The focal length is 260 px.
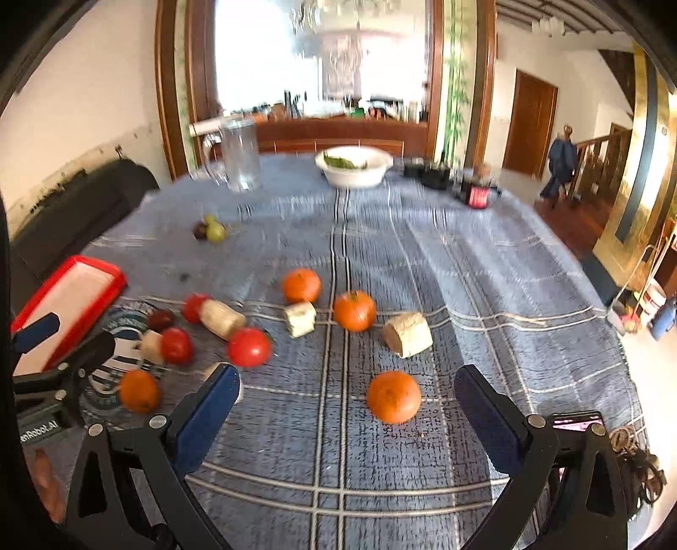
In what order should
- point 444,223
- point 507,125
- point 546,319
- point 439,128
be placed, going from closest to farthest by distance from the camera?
point 546,319
point 444,223
point 439,128
point 507,125

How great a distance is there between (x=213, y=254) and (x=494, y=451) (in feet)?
1.138

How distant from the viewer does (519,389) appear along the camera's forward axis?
165mm

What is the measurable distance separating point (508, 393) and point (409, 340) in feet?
0.316

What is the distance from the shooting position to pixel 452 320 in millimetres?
212

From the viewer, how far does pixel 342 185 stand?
45.1 centimetres

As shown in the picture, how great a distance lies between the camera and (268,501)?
0.113 metres

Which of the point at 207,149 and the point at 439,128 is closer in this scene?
the point at 207,149

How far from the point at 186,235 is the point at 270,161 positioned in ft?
1.274

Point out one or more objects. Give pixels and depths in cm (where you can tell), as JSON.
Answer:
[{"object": "phone", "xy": [577, 420]}, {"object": "orange", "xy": [394, 397], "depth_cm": 14.7}]

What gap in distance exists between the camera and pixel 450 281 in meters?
0.272

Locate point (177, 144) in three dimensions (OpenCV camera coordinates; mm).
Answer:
(-1048, -909, 1174)

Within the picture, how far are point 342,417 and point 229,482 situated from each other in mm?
91

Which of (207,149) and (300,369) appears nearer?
(300,369)

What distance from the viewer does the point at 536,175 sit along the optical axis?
3538 millimetres

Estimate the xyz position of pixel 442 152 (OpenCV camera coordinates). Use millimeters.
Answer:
(498, -714, 1134)

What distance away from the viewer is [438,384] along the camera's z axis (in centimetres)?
18.1

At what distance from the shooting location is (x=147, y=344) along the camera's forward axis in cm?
17.6
